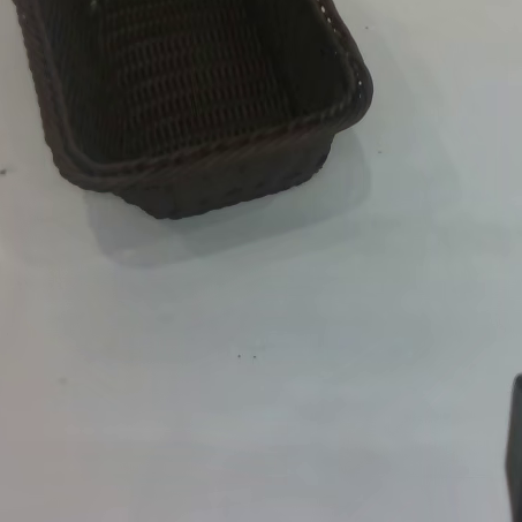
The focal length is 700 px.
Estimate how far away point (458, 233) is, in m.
0.515
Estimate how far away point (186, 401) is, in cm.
43.8
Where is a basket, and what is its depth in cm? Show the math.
Position in the image: (201, 159)
Edges: (36, 93), (372, 93)
Span in the image = 372 - 36 = 336 px
Actual span ≈ 20.4 cm
Depth = focal length · actual span / span in the image = 700 · 20.4 / 336 = 42.5 cm
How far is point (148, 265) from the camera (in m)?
0.487
